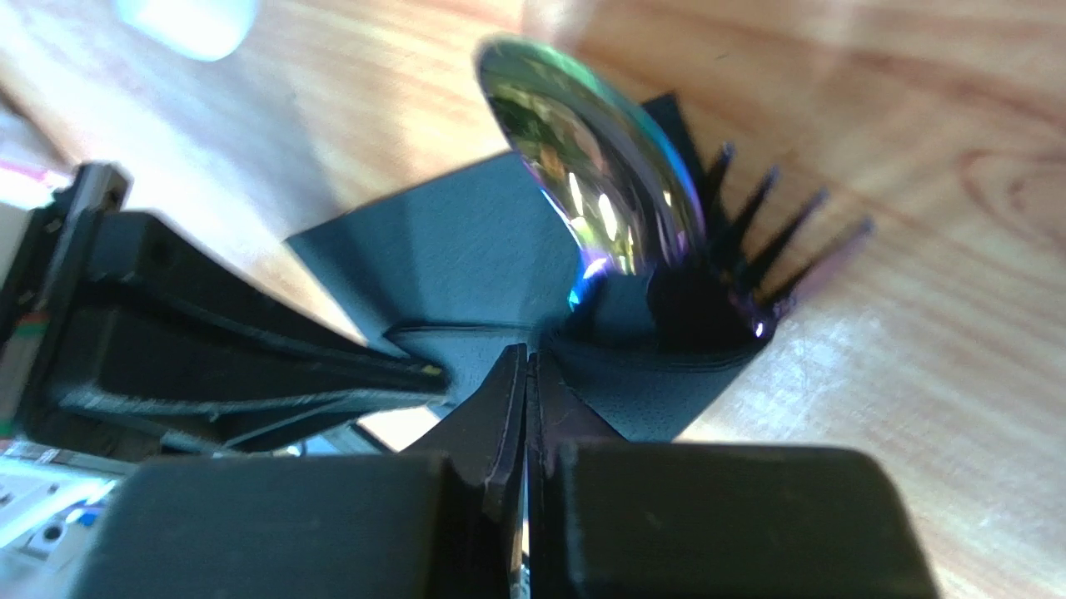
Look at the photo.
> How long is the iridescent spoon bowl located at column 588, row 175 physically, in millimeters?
I'd guess 46 mm.
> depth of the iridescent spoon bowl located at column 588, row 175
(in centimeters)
9.8 cm, roughly.
